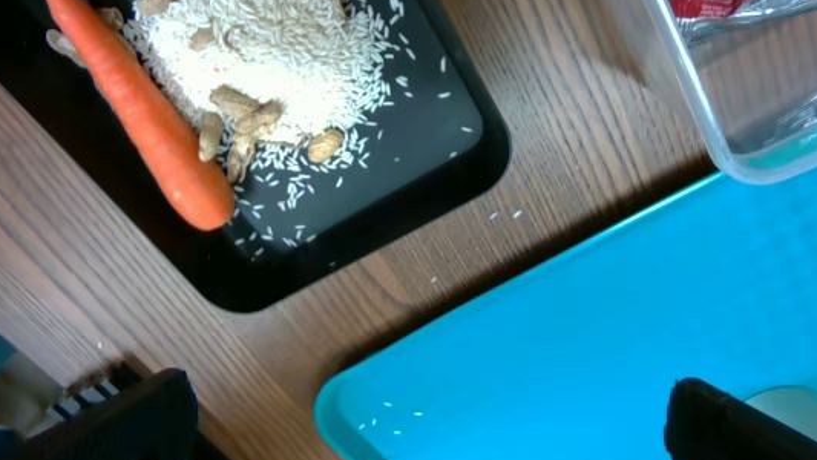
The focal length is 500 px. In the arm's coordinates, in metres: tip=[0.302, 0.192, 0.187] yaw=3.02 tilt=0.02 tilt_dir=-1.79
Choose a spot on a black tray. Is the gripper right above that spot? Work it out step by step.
Black tray: pixel (436, 163)
Going straight down, the gripper lands at: (431, 131)
Error right in the picture ≈ 0.002 m
Error up in the picture ≈ -0.018 m
Picture right, in the arm's axes = (cos(yaw), sin(yaw)) = (cos(3.02), sin(3.02)) = (-0.993, 0.121)
Picture up, in the arm's axes = (-sin(yaw), cos(yaw)) = (-0.121, -0.993)
Move = error right * picture right + error up * picture up = 0.002 * (-0.993, 0.121) + (-0.018) * (-0.121, -0.993) = (0.000, 0.018) m
Target = tip + move = (0.302, 0.192) + (0.000, 0.018) = (0.302, 0.210) m
Length of the move = sqrt(0.000^2 + 0.018^2) = 0.018 m
Lined up (within 0.02 m)? 0.018 < 0.02, so yes
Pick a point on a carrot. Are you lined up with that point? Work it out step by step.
Carrot: pixel (190, 180)
Going straight down, the gripper lands at: (431, 131)
Error right in the picture ≈ -0.123 m
Error up in the picture ≈ -0.020 m
Picture right, in the arm's axes = (cos(yaw), sin(yaw)) = (cos(3.02), sin(3.02)) = (-0.993, 0.121)
Picture up, in the arm's axes = (-sin(yaw), cos(yaw)) = (-0.121, -0.993)
Move = error right * picture right + error up * picture up = -0.123 * (-0.993, 0.121) + (-0.020) * (-0.121, -0.993) = (0.125, 0.005) m
Target = tip + move = (0.302, 0.192) + (0.125, 0.005) = (0.427, 0.197) m
Length of the move = sqrt(0.125^2 + 0.005^2) = 0.125 m
Lined up (within 0.02 m)? 0.125 >= 0.02, so no
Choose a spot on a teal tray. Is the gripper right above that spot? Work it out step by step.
Teal tray: pixel (745, 289)
Going straight down, the gripper lands at: (431, 131)
Error right in the picture ≈ 0.199 m
Error up in the picture ≈ -0.098 m
Picture right, in the arm's axes = (cos(yaw), sin(yaw)) = (cos(3.02), sin(3.02)) = (-0.993, 0.121)
Picture up, in the arm's axes = (-sin(yaw), cos(yaw)) = (-0.121, -0.993)
Move = error right * picture right + error up * picture up = 0.199 * (-0.993, 0.121) + (-0.098) * (-0.121, -0.993) = (-0.186, 0.121) m
Target = tip + move = (0.302, 0.192) + (-0.186, 0.121) = (0.116, 0.313) m
Length of the move = sqrt((-0.186)^2 + 0.121^2) = 0.222 m
Lined up (within 0.02 m)? 0.222 >= 0.02, so no
